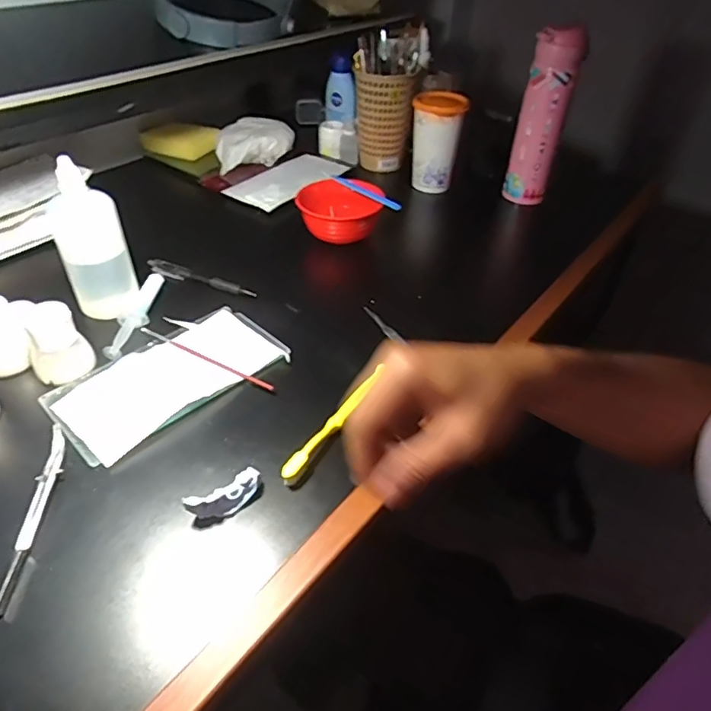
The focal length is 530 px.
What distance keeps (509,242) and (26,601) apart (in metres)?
0.733

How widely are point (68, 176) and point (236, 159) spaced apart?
1.202ft

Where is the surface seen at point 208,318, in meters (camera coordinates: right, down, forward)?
(-0.151, -0.038, 0.543)

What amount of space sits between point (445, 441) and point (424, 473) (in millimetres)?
23

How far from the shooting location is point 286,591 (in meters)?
0.347

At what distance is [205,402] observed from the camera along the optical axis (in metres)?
0.464

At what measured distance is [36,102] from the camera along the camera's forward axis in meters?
0.536

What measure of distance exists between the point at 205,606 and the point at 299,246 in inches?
19.68

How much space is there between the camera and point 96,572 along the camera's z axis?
1.173 ft

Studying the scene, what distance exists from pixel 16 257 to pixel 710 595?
4.531 ft

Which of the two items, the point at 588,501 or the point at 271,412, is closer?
the point at 271,412

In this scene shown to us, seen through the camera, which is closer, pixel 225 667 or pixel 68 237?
pixel 225 667

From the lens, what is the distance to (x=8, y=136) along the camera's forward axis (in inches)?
21.20

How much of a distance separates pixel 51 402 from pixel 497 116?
0.689 meters

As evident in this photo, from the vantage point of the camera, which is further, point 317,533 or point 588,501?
point 588,501

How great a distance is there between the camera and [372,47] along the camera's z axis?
831 mm

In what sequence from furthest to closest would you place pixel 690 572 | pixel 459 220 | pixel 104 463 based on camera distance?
pixel 690 572, pixel 459 220, pixel 104 463

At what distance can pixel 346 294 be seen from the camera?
2.497ft

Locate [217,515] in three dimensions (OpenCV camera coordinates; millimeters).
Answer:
(-100, 116, 385)

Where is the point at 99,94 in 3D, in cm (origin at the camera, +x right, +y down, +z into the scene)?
(-28.3, -28.8, 58.5)

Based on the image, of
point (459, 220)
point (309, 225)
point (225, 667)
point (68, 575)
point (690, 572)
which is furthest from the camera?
point (690, 572)

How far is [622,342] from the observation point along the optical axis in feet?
2.464

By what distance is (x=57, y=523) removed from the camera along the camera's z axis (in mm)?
377
